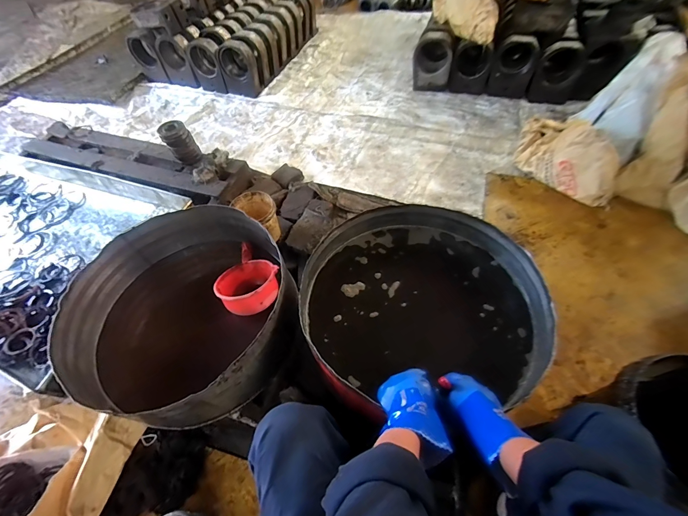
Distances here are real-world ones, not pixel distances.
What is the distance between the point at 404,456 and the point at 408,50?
2.491 metres

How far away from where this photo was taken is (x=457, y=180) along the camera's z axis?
141.9cm

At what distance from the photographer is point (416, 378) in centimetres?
59.5

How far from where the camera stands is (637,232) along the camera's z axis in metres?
1.174

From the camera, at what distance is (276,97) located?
1.931m

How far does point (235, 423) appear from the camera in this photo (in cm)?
93.4

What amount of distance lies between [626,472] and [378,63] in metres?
2.452

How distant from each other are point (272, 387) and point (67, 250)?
0.932 metres

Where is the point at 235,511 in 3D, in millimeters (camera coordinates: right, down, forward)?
(-282, 658, 825)

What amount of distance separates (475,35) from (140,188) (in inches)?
70.78

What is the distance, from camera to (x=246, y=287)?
3.084ft

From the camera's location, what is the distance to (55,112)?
1865mm

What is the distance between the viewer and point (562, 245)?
3.821 feet

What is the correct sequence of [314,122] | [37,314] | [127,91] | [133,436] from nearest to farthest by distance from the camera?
[133,436], [37,314], [314,122], [127,91]

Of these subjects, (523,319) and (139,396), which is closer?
(523,319)

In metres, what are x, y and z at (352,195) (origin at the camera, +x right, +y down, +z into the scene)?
(0.037, -0.273, 1.396)

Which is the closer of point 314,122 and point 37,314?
point 37,314

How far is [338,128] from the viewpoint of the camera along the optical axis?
1.720m

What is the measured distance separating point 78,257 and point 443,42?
77.05 inches

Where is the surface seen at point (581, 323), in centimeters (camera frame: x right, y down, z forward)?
(75.4, 20.7, 100.7)

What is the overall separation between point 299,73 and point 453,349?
2009mm

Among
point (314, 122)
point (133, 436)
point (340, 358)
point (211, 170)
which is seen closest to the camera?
point (340, 358)

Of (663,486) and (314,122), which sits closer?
(663,486)
